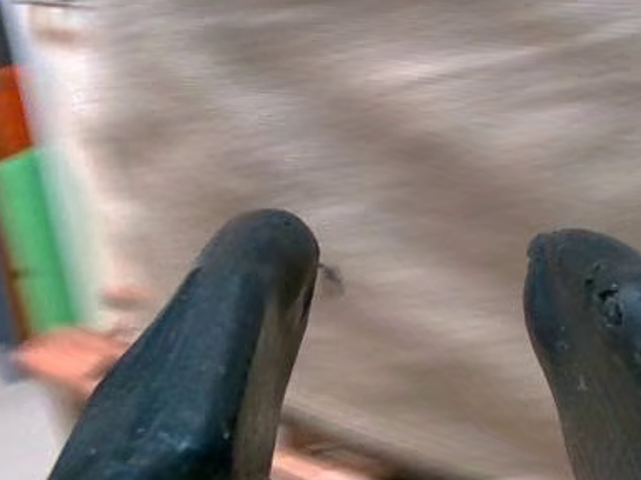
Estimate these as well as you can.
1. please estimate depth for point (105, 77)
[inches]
Looks like 12.0 inches.
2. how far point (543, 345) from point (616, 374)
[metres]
About 0.031 metres.
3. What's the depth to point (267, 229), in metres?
The camera is 0.090 metres from point (267, 229).
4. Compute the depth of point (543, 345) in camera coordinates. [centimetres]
9.8 centimetres or so.
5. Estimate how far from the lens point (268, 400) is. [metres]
Approximately 0.075 metres.
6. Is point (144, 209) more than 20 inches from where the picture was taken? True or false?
False
